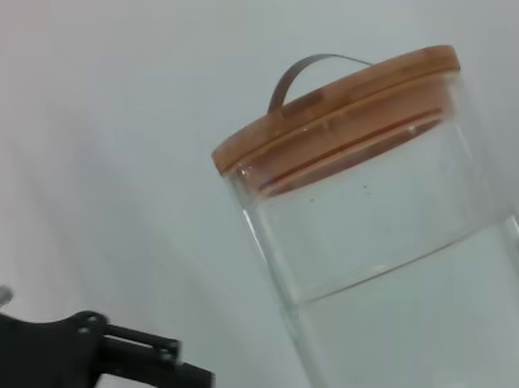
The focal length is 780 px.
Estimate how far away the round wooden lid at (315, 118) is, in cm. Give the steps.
Real size ≈ 14.2 cm
Edges: (214, 160), (457, 60)
Apparent size = √((457 − 214)² + (160 − 60)²) = 263 px
Distance from the camera = focal length × real size / apparent size = 780 × 14.2 / 263 = 42.1 cm
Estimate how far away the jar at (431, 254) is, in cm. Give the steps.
Real size ≈ 13.8 cm
Edges: (284, 312), (518, 221)
Apparent size = √((518 − 284)² + (312 − 221)²) = 251 px
Distance from the camera = focal length × real size / apparent size = 780 × 13.8 / 251 = 42.9 cm
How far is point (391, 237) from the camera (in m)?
0.414
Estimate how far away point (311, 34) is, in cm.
69.1
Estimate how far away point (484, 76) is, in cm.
57.5
